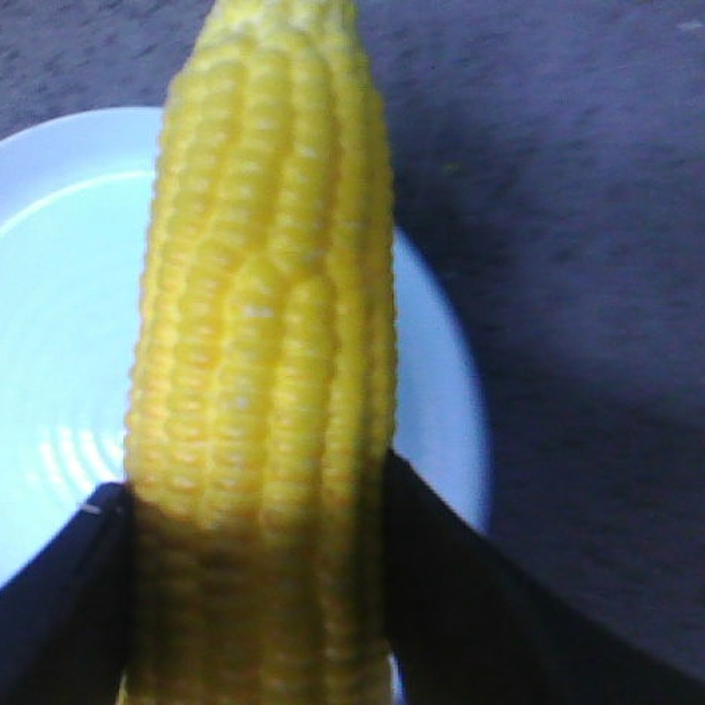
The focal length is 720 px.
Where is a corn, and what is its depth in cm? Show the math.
Pixel: (262, 395)
Edges: (135, 351), (394, 354)
Span in pixels = sqrt((394 - 135)^2 + (354 - 351)^2) = 259 px
Real span ≈ 3.8 cm
Depth = focal length * real span / span in pixels = 720 * 3.8 / 259 = 10.6 cm
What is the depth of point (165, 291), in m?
0.105
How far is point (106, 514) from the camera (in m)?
0.094
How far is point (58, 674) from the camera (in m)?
0.066
